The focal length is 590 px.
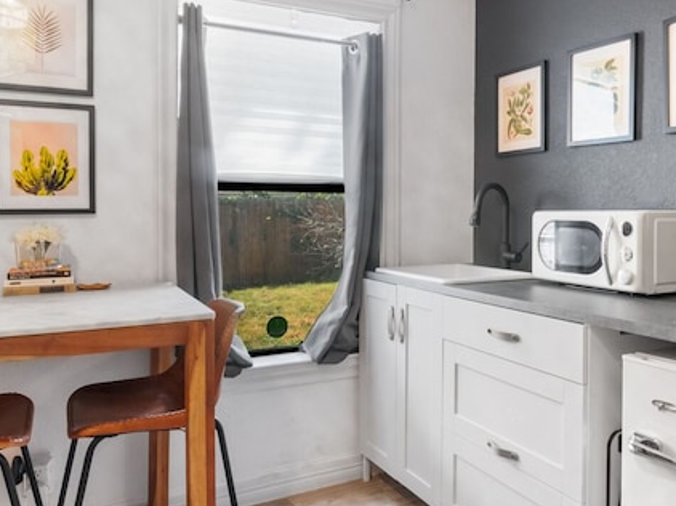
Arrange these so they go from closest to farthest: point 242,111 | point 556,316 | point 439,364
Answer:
point 556,316 → point 439,364 → point 242,111

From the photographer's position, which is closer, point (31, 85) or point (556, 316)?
point (556, 316)

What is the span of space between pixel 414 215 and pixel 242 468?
1401 millimetres

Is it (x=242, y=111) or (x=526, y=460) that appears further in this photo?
(x=242, y=111)

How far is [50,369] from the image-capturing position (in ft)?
7.59

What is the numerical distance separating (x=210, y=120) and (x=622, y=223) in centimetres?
166

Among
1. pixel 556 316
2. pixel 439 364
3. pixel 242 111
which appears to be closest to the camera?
pixel 556 316

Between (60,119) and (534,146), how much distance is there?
1982mm

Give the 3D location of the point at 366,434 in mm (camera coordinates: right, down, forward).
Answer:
(137, 846, 2797)

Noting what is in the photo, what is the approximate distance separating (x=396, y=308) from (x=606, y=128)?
1124 millimetres

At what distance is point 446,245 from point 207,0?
1610 mm

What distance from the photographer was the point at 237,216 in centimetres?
275

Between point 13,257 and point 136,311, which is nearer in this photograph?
point 136,311

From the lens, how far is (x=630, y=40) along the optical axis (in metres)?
2.14

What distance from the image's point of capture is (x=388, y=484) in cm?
277

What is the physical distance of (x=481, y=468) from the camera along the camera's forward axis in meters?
2.02

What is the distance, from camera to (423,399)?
7.65 feet

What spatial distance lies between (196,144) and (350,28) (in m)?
0.98

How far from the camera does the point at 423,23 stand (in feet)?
9.53

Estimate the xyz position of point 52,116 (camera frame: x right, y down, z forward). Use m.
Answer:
(-1.07, -0.52, 2.29)

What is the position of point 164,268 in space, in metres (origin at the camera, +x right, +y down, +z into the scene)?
(-0.70, 0.06, 2.48)

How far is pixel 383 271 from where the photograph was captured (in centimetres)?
268

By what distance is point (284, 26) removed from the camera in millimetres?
2686
